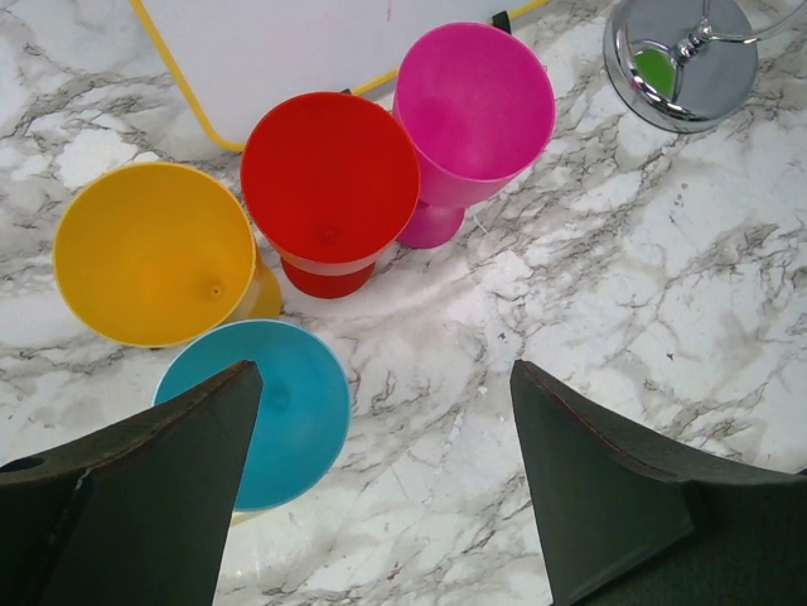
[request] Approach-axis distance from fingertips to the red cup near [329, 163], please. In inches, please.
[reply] 6.4 inches
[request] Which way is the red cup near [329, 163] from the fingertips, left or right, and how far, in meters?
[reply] left: 0.037 meters
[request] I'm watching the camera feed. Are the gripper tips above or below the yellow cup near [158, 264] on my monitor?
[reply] below
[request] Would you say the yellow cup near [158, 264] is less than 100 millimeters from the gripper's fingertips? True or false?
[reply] false
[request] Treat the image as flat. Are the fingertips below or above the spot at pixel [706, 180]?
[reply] below
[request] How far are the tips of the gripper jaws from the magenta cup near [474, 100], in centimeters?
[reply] 21.4 centimeters
